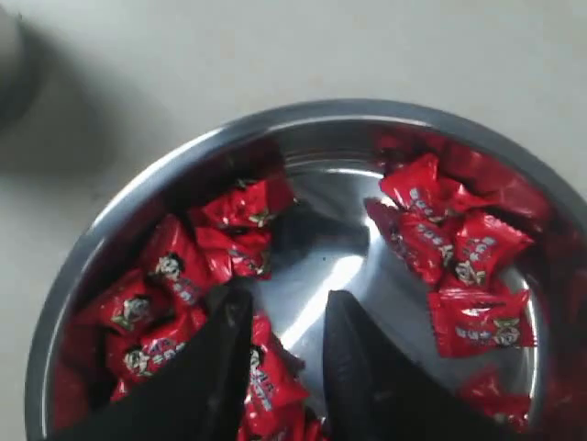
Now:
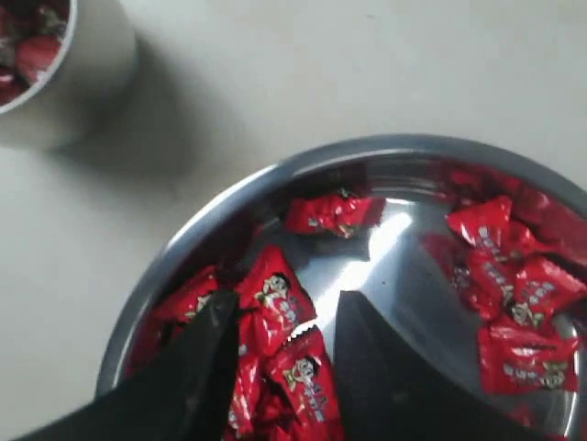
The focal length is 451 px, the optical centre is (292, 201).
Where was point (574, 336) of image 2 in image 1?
[525, 289]
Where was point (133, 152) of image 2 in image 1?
[43, 159]
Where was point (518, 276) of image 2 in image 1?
[459, 234]
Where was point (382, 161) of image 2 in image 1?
[292, 133]
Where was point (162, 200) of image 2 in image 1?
[81, 204]
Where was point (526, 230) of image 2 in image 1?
[460, 186]
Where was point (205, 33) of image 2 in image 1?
[101, 24]
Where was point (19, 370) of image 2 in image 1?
out of view
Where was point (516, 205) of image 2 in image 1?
[445, 162]
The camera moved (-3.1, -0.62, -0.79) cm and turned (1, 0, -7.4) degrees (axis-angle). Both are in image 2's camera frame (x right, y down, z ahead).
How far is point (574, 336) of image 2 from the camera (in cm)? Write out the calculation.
Match in image 1: (525, 289)
Lens distortion: small
Corrected for the turn = (525, 289) rotated by (-1, 0, 7.4) degrees = (512, 327)
Parallax in x = 512 - 574 = -62 px
Pixels from centre = 512 - 292 = 220 px
Depth = (focal length × move right - pixels from centre × move ahead) / parallax = (451 × (-3.1) - 220 × (-0.79)) / (-62) = (-1398.1 - (-173.8)) / (-62) = -1224.3 / (-62) = 19.7 cm
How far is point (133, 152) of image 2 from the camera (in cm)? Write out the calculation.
Match in image 1: (43, 159)
Lens distortion: small
Corrected for the turn = (43, 159) rotated by (-1, 0, 7.4) degrees = (50, 135)
Parallax in x = 50 - 133 = -83 px
Pixels from centre = 50 - 292 = -242 px
Depth = (focal length × move right - pixels from centre × move ahead) / parallax = (451 × (-3.1) - (-242) × (-0.79)) / (-83) = (-1398.1 - 191.18) / (-83) = -1589.28 / (-83) = 19.1 cm
